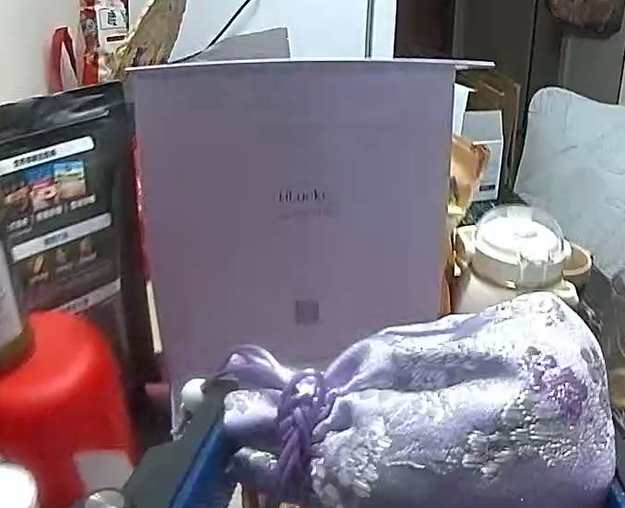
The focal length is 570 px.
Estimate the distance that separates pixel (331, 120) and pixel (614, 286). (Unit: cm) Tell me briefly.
The Euclidean distance from pixel (331, 120) to pixel (614, 286) measures 28.9 centimeters.
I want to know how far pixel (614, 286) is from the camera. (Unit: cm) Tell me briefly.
In camera coordinates, pixel (614, 286) has a depth of 44.8 centimeters.
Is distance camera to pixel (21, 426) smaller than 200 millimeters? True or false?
false
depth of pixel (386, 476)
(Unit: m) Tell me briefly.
The distance between the lens and pixel (386, 476) is 0.081 meters.
